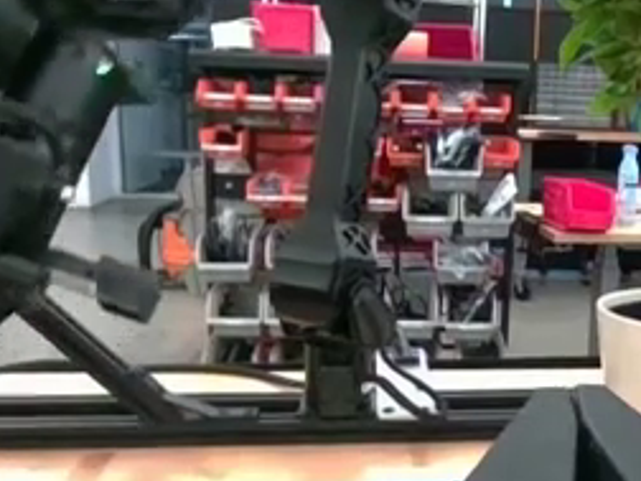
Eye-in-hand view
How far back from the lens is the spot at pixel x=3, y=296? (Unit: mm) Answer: roughly 452mm
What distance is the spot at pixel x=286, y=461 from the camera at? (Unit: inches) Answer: roughly 25.9in
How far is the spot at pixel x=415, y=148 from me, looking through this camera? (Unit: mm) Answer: roughly 2268mm
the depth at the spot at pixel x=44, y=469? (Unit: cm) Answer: roughly 66.4cm
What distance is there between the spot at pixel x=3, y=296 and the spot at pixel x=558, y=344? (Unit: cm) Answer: roughly 312.5cm
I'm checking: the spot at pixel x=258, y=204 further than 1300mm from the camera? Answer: yes
